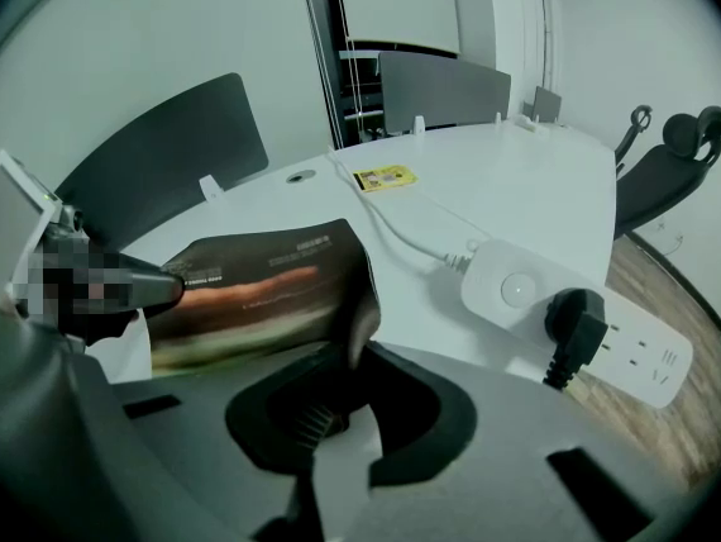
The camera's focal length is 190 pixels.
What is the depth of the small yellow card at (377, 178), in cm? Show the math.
Actual size ≈ 9.7 cm
Edge pixels: (358, 182), (413, 172)
Size in pixels = √((413 − 358)² + (182 − 172)²) = 56 px
Depth = focal length × actual size / size in pixels = 190 × 9.7 / 56 = 32.9 cm
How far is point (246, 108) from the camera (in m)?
0.327
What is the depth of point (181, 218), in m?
0.354
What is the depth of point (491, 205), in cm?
22.2
